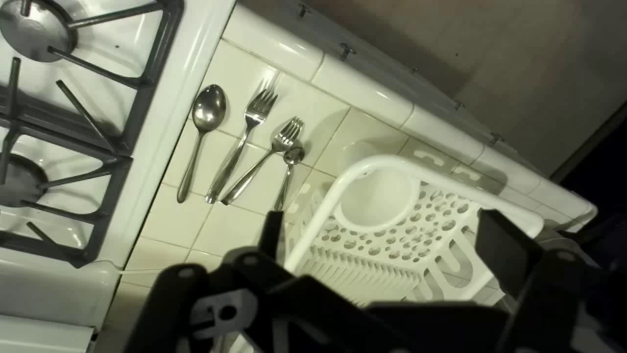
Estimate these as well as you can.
farther item, the table at pixel (x=235, y=227) vs the spot at (x=193, y=144)	the table at pixel (x=235, y=227)
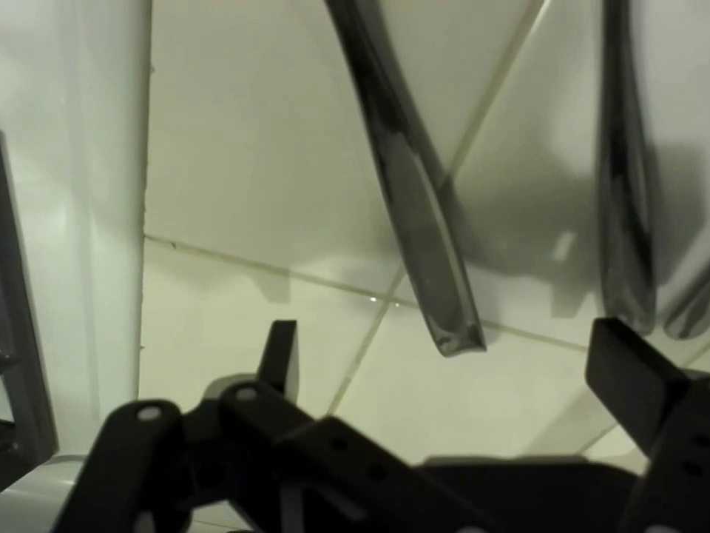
farther item, the spot at (x=71, y=499) vs the grate at pixel (x=9, y=267)	the grate at pixel (x=9, y=267)
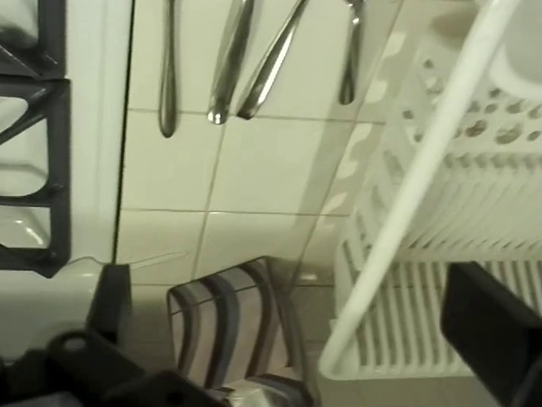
farther item, the spot at (x=250, y=168) vs the small spoon at pixel (x=355, y=33)	the spot at (x=250, y=168)
